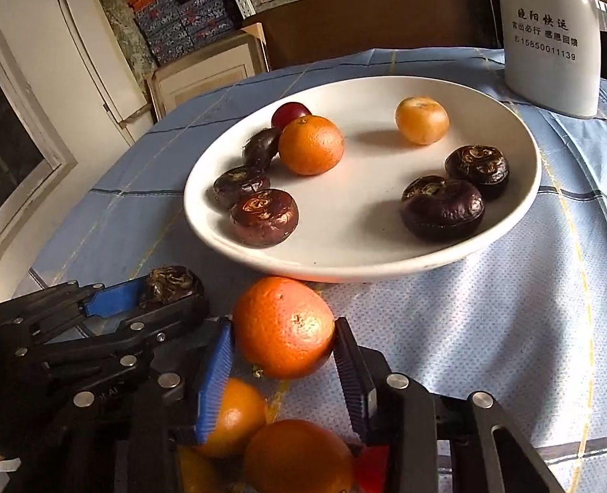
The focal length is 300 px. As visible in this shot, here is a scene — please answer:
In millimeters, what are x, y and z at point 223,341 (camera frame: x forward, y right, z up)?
(96, -28, -33)

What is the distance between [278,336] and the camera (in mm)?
103

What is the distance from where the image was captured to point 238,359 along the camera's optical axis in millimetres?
140

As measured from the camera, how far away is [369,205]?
0.588ft

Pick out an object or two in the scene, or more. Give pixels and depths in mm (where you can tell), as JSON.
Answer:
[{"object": "white jug", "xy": [551, 26]}, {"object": "white plate", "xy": [379, 267], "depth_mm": 108}]

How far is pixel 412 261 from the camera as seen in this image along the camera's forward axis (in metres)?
0.105

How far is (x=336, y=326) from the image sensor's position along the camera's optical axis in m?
0.113

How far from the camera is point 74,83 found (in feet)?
2.770

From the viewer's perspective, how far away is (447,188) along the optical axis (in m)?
0.138

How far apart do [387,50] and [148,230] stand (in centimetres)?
49.6

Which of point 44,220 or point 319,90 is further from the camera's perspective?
point 44,220

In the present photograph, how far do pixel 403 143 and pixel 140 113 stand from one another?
145.3 centimetres

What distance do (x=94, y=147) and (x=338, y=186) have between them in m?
1.326

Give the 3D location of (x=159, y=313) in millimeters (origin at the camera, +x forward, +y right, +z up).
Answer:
(133, -72, -34)

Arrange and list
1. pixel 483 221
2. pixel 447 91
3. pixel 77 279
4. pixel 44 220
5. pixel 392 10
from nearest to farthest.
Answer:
pixel 483 221, pixel 447 91, pixel 77 279, pixel 392 10, pixel 44 220

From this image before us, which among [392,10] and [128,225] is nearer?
[128,225]

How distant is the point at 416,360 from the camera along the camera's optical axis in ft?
0.380

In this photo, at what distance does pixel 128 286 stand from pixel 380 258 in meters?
0.152
